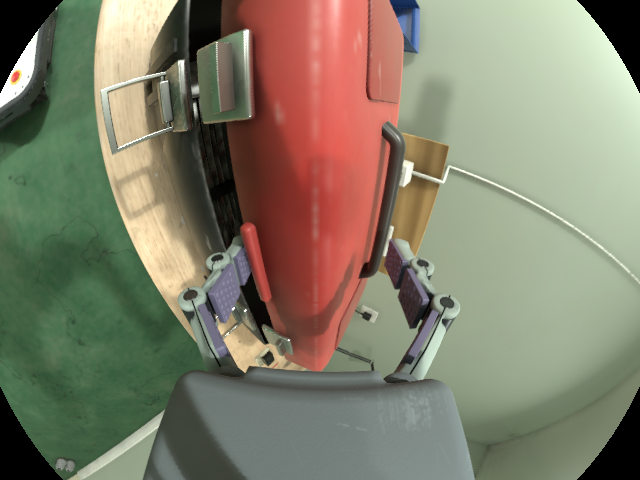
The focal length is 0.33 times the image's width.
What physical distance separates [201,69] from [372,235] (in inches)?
8.81

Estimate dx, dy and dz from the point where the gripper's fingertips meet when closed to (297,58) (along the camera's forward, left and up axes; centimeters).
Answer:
(-8.4, 0.8, 7.5)

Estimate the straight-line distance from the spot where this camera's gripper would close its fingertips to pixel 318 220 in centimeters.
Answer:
4.7

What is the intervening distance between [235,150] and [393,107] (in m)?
0.15

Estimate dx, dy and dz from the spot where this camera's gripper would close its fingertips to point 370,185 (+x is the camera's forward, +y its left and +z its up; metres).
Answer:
(0.010, -0.037, 0.051)

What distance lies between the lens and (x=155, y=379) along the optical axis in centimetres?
99.5

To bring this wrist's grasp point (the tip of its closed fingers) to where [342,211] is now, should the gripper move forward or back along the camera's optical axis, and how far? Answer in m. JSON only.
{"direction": "back", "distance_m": 0.037}

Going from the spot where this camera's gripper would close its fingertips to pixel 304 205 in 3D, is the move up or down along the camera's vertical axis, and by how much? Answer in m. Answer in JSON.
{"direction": "up", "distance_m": 0.026}

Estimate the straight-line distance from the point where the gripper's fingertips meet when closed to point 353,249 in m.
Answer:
0.03

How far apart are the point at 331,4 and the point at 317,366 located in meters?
0.30

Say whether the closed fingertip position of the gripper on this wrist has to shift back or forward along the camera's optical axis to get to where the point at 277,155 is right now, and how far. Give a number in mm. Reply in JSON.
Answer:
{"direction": "back", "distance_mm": 57}

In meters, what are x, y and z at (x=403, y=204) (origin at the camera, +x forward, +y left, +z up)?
(0.411, -0.172, 0.073)

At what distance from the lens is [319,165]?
81 millimetres

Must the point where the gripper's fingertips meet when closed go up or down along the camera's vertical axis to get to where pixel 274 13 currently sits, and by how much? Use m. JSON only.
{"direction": "up", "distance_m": 0.094}

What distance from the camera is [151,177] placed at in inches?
6.88

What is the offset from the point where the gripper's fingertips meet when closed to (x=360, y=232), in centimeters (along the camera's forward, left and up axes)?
(2.4, -3.2, 1.6)

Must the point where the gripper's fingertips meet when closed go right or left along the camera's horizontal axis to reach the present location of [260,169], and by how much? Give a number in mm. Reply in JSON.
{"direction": "left", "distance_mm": 27}

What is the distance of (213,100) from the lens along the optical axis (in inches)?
2.45

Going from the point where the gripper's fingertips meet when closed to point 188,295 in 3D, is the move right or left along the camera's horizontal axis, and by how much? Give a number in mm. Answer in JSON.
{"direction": "left", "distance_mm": 62}

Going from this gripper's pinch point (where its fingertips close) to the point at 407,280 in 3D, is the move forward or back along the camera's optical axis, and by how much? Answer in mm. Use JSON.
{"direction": "back", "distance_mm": 35}
